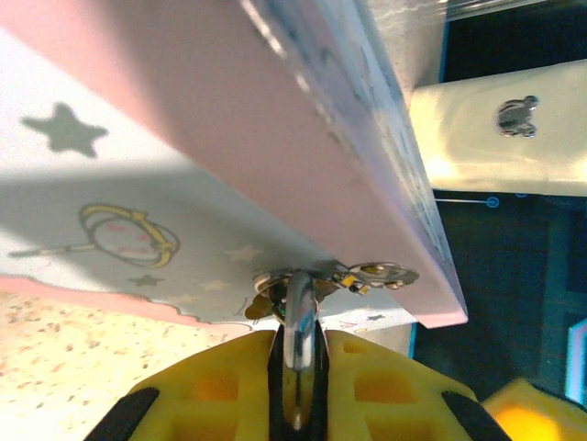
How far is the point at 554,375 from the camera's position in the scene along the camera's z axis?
19.48 inches

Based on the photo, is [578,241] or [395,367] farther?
[578,241]

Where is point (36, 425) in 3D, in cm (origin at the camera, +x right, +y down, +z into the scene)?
(-8.5, 6.8, 11.7)

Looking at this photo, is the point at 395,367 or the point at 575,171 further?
the point at 575,171

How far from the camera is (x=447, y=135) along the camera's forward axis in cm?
42.2

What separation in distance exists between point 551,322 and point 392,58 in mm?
433

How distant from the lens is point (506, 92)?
391 millimetres

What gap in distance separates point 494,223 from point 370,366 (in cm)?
58.2

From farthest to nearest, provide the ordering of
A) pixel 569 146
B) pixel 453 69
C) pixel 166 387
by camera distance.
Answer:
pixel 453 69 > pixel 569 146 > pixel 166 387

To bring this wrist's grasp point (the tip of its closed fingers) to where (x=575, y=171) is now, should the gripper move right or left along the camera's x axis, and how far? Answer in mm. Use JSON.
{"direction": "right", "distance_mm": 285}

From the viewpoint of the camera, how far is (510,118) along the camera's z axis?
386 millimetres

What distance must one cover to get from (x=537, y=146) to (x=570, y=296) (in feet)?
0.866

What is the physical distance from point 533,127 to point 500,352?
342 millimetres

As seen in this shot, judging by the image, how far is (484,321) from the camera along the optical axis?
54.9 cm

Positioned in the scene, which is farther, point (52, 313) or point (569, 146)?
point (569, 146)

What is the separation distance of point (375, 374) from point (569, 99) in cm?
41.8

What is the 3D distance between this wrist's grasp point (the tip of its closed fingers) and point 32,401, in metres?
0.093

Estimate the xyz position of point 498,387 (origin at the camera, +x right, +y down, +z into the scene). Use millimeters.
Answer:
(306, 249, 527)

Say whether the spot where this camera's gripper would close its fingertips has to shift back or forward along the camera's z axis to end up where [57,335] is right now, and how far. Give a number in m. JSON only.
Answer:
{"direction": "forward", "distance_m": 0.028}

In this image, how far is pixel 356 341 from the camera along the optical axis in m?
0.082

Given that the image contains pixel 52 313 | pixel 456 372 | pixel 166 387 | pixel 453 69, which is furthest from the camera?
pixel 453 69

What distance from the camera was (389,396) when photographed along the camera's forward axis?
0.070 m

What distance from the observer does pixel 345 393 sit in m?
0.062

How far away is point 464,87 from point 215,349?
44.6 centimetres

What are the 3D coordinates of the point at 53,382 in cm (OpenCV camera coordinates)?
(-8.2, 5.5, 12.1)

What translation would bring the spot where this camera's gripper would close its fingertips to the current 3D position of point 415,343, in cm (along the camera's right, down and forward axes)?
(20.3, 17.2, 50.3)

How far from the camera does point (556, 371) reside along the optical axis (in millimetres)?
495
